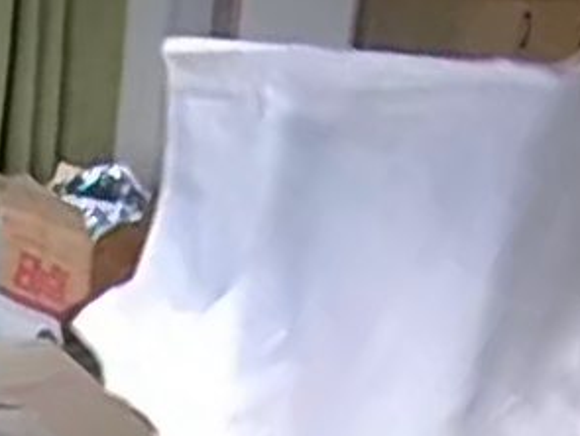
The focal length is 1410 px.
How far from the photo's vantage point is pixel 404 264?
14.82 inches

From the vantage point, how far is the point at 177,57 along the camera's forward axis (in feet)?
1.223

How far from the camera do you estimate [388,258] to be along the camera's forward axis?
1.217 ft

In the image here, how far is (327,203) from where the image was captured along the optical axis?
34.9cm

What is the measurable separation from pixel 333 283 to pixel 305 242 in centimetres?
2.0

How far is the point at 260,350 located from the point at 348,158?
0.177ft

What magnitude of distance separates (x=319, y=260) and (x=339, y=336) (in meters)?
0.024

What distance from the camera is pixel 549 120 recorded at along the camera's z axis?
390 millimetres

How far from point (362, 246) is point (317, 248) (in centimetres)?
1.9

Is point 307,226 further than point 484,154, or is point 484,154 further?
point 484,154

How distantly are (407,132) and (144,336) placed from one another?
88mm

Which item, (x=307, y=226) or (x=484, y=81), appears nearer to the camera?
(x=307, y=226)

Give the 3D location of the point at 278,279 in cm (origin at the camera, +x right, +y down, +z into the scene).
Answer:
(-0.3, 1.5, 33.9)

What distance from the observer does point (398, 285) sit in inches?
14.80

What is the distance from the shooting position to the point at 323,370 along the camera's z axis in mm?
359

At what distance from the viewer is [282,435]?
0.348m

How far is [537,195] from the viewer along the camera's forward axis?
1.288 feet

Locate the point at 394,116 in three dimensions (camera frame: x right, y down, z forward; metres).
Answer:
(0.027, -0.026, 0.366)

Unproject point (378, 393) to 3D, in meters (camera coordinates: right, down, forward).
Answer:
(0.023, 0.046, 0.375)

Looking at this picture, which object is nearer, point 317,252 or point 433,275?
point 317,252
